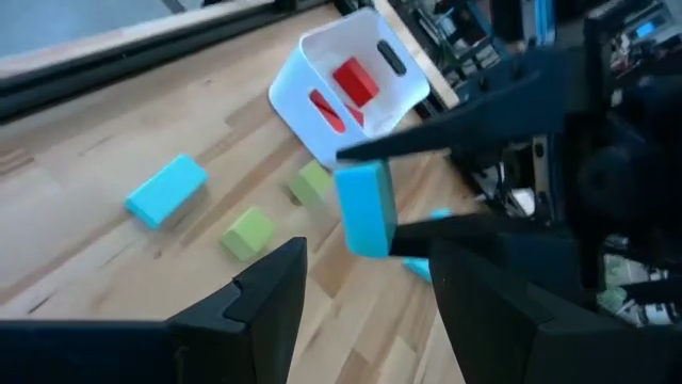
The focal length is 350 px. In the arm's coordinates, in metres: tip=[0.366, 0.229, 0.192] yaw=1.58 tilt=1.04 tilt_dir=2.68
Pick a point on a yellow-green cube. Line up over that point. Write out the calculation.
Yellow-green cube: pixel (245, 239)
Where the gripper would land: (190, 332)
Offset right in the image ≈ 0.020 m
Offset up in the image ≈ 0.068 m
Image right, in the arm's axes = (cos(yaw), sin(yaw)) = (cos(1.58), sin(1.58)) = (-0.009, 1.000)
Image up, in the arm's axes = (-sin(yaw), cos(yaw)) = (-1.000, -0.009)
Move = offset right × image right + offset up × image up = 0.020 × (-0.009, 1.000) + 0.068 × (-1.000, -0.009) = (-0.068, 0.019) m
Target = tip + move = (0.366, 0.229) + (-0.068, 0.019) = (0.298, 0.248) m
Length of the move = √((-0.068)² + 0.019²) = 0.071 m
Lined up already (within 0.02 m)? 0.071 ≥ 0.02, so no
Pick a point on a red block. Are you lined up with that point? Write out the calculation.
Red block: pixel (352, 76)
Where the gripper would land: (190, 332)
Offset right in the image ≈ 0.127 m
Offset up in the image ≈ 0.325 m
Image right, in the arm's axes = (cos(yaw), sin(yaw)) = (cos(1.58), sin(1.58)) = (-0.009, 1.000)
Image up, in the arm's axes = (-sin(yaw), cos(yaw)) = (-1.000, -0.009)
Move = offset right × image right + offset up × image up = 0.127 × (-0.009, 1.000) + 0.325 × (-1.000, -0.009) = (-0.326, 0.124) m
Target = tip + move = (0.366, 0.229) + (-0.326, 0.124) = (0.040, 0.353) m
Length of the move = √((-0.326)² + 0.124²) = 0.349 m
Lined up (within 0.02 m)? 0.349 ≥ 0.02, so no
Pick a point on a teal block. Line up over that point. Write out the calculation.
Teal block: pixel (164, 192)
Where the gripper would land: (190, 332)
Offset right in the image ≈ -0.044 m
Offset up in the image ≈ 0.092 m
Image right, in the arm's axes = (cos(yaw), sin(yaw)) = (cos(1.58), sin(1.58)) = (-0.009, 1.000)
Image up, in the arm's axes = (-sin(yaw), cos(yaw)) = (-1.000, -0.009)
Move = offset right × image right + offset up × image up = -0.044 × (-0.009, 1.000) + 0.092 × (-1.000, -0.009) = (-0.092, -0.045) m
Target = tip + move = (0.366, 0.229) + (-0.092, -0.045) = (0.274, 0.184) m
Length of the move = √((-0.092)² + (-0.045)²) = 0.102 m
Lined up already (within 0.02 m)? 0.102 ≥ 0.02, so no
